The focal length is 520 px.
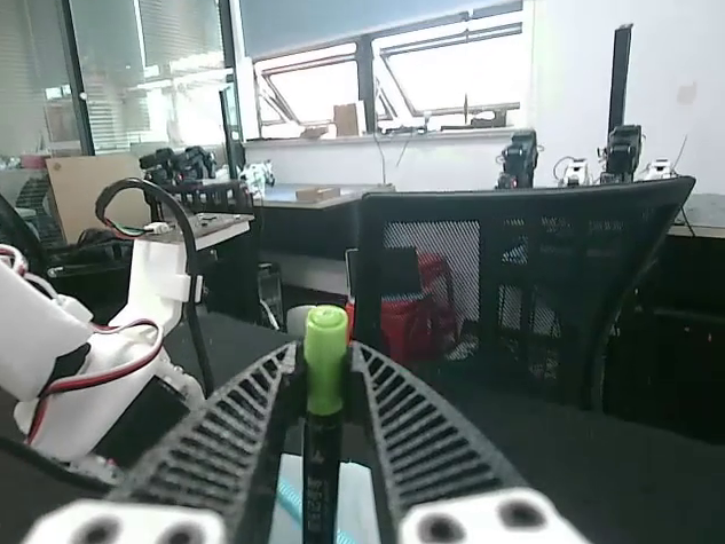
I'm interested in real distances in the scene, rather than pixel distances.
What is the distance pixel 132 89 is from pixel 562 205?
3050 mm

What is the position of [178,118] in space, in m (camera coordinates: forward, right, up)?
(3.193, -1.141, 0.950)

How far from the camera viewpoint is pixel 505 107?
2.254m

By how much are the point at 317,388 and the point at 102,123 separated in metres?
3.300

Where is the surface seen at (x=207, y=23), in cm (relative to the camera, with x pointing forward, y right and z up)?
(315.7, -94.6, 152.1)

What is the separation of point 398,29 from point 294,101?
2.437ft

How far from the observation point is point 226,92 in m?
3.130

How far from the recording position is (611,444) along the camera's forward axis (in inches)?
16.66

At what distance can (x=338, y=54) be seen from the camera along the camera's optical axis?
8.840 ft

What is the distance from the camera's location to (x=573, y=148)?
2.071 m

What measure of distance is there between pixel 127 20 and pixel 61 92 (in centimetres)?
57.7

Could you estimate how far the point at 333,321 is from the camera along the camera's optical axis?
11.8 centimetres

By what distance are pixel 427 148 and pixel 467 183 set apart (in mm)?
268

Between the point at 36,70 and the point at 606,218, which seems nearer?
the point at 606,218

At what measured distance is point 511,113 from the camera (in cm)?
222.6

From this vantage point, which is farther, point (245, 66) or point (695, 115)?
point (245, 66)

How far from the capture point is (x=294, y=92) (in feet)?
9.583

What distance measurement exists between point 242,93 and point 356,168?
953 mm

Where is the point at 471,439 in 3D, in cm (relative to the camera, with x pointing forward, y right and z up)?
(9.1, 1.9, -2.9)

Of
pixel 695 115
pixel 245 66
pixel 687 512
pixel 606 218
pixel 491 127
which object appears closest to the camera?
pixel 687 512

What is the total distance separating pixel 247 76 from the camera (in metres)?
3.088

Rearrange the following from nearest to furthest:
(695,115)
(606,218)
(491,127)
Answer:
(606,218) < (695,115) < (491,127)
